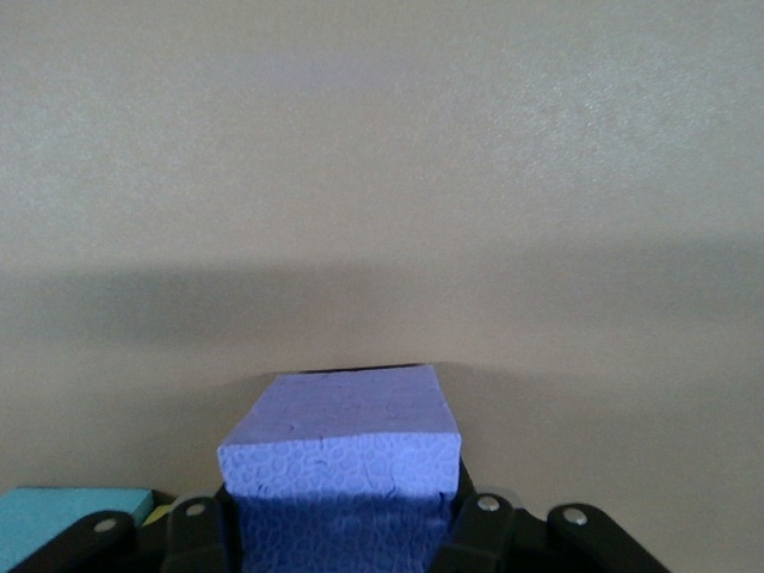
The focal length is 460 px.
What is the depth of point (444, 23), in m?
0.16
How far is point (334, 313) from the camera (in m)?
0.18
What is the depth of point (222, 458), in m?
0.12
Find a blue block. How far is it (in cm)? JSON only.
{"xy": [340, 462], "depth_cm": 11.7}
